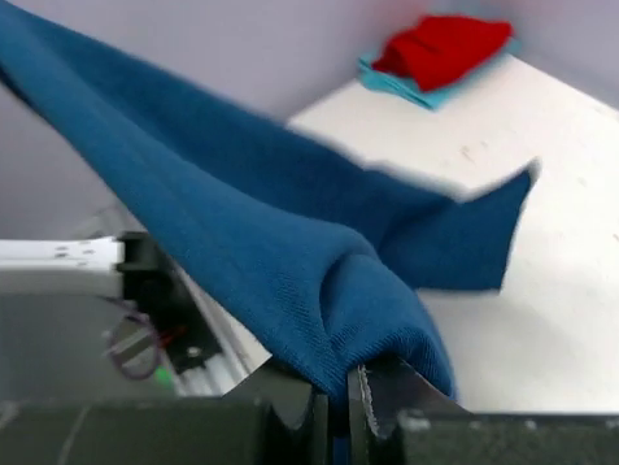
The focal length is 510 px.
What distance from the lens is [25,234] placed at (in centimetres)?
88.5

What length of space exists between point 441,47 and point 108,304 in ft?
2.33

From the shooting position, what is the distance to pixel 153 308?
688 millimetres

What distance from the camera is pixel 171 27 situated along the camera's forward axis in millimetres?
806

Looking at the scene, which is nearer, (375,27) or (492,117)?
(492,117)

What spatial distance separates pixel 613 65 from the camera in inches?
31.13

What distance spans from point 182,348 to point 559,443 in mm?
720

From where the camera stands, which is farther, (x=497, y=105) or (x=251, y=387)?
(x=497, y=105)

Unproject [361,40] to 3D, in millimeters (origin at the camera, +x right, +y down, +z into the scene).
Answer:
(103, -378, 1008)

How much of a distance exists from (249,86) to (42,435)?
951mm

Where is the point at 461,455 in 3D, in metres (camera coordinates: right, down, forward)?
(0.009, 0.014, 0.030)

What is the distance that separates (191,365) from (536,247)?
0.50 metres

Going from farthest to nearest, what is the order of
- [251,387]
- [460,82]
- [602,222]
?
[460,82] → [602,222] → [251,387]

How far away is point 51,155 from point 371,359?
33.82 inches

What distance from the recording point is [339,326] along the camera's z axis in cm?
11.1

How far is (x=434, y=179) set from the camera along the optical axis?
0.81 m

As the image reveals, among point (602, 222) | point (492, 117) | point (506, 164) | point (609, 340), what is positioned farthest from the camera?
point (492, 117)

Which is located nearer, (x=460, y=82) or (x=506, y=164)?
(x=506, y=164)

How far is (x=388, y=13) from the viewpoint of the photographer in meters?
1.00

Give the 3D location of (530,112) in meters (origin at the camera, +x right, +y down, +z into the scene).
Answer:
(0.376, -0.205, 0.847)

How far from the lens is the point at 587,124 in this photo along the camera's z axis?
0.80m

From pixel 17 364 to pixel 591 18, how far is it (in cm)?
102.9

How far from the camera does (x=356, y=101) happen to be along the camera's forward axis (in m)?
0.97
